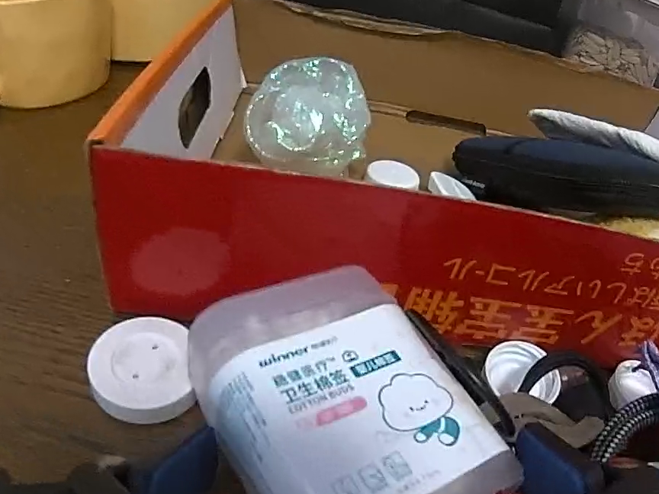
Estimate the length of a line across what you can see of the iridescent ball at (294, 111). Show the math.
Physical span ≈ 5.9 cm
Endpoints: (248, 104), (369, 123)
Span in pixels = √((369 − 248)² + (123 − 104)²) = 122 px
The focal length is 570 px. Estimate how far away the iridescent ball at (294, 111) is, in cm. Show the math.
Distance from the camera = focal length × physical span / span in pixels = 570 × 5.9 / 122 = 27.6 cm
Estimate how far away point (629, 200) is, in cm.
22.0
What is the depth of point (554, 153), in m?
0.236
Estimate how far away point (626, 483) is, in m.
0.088
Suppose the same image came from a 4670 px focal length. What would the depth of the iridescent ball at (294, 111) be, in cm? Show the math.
Distance from the camera = focal length × physical span / span in pixels = 4670 × 5.9 / 122 = 225.8 cm
